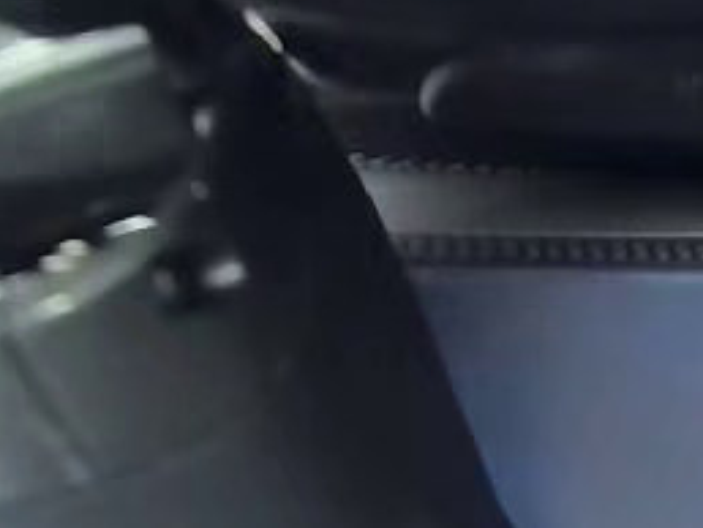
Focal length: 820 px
1. Estimate the camera's range to the spot at pixel x=464, y=102. (in centimetres)
6.5
2. Estimate the camera's range to the spot at pixel x=529, y=477. (in centimetres)
7.8
3. Estimate the camera's range to the spot at pixel x=320, y=434. (in centimetres)
5.1
4. Estimate the camera's range to the spot at pixel x=696, y=390. (in centimetres)
7.3
5. Estimate the camera's range to the spot at pixel x=549, y=12. (in centimetres)
5.1
6. Estimate the camera's range to the spot at pixel x=589, y=325. (in centimetres)
7.0
